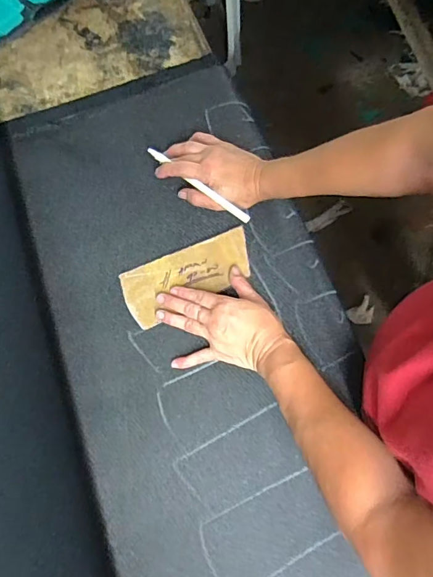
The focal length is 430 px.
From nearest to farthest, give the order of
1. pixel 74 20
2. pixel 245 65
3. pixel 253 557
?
pixel 253 557 → pixel 74 20 → pixel 245 65

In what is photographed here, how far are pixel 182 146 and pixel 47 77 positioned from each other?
0.763 feet

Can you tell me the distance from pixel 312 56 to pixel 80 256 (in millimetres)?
1317

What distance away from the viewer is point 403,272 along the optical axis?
136.1 cm

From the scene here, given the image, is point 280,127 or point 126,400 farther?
point 280,127

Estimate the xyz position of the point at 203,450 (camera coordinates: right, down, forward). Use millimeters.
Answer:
(-15, 179, 474)

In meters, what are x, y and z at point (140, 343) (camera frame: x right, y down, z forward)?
(-0.090, 0.065, 0.503)

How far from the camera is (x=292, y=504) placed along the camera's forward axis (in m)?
0.46

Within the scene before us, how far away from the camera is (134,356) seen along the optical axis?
19.63 inches

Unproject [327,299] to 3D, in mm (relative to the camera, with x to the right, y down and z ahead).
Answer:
(135, 14, 518)

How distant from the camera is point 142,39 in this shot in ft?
2.02

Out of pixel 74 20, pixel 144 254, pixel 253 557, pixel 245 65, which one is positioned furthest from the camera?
pixel 245 65

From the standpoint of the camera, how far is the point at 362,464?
1.088 feet

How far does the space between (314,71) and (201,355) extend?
4.370 feet

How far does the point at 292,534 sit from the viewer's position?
453 millimetres

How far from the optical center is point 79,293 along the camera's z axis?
0.52m

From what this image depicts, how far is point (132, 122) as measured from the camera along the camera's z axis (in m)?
0.57

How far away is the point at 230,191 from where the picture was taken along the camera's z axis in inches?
20.35

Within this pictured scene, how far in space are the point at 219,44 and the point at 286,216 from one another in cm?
137.3

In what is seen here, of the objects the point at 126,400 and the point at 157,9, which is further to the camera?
the point at 157,9

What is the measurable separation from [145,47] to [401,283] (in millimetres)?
1071

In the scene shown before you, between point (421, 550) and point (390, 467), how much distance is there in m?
0.07

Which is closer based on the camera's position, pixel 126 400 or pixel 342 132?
pixel 126 400
